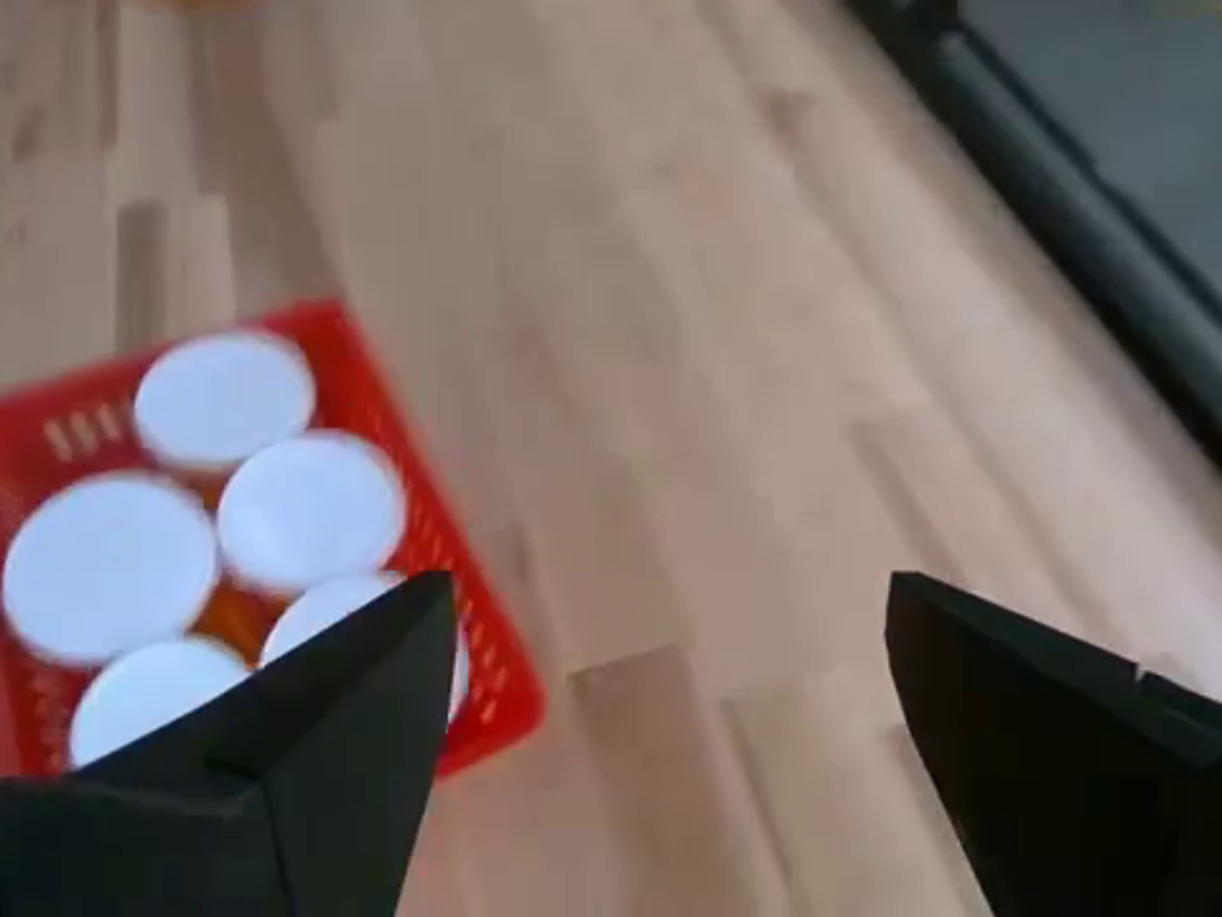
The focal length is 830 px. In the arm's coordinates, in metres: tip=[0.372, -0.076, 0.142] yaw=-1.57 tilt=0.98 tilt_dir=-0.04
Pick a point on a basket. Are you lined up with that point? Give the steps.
Basket: pixel (44, 434)
Going straight down, the gripper lands at: (610, 843)
Gap right in the image ≈ -0.166 m
Gap up in the image ≈ 0.093 m
Image right, in the arm's axes = (cos(yaw), sin(yaw)) = (cos(-1.57), sin(-1.57)) = (0.001, -1.000)
Image up, in the arm's axes = (-sin(yaw), cos(yaw)) = (1.000, 0.001)
Move = gap right × image right + gap up × image up = -0.166 × (0.001, -1.000) + 0.093 × (1.000, 0.001) = (0.093, 0.166) m
New position = tip + move = (0.372, -0.076) + (0.093, 0.166) = (0.465, 0.090) m
Distance to move = √(0.093² + 0.166²) = 0.190 m
Lined up (within 0.02 m)? 0.190 ≥ 0.02, so no
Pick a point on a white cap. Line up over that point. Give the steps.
White cap: pixel (113, 551)
Going straight down, the gripper lands at: (610, 843)
Gap right in the image ≈ -0.123 m
Gap up in the image ≈ 0.046 m
Image right, in the arm's axes = (cos(yaw), sin(yaw)) = (cos(-1.57), sin(-1.57)) = (0.001, -1.000)
Image up, in the arm's axes = (-sin(yaw), cos(yaw)) = (1.000, 0.001)
Move = gap right × image right + gap up × image up = -0.123 × (0.001, -1.000) + 0.046 × (1.000, 0.001) = (0.046, 0.123) m
New position = tip + move = (0.372, -0.076) + (0.046, 0.123) = (0.418, 0.047) m
Distance to move = √(0.046² + 0.123²) = 0.131 m
Lined up before the move (within 0.02 m)? 0.131 ≥ 0.02, so no
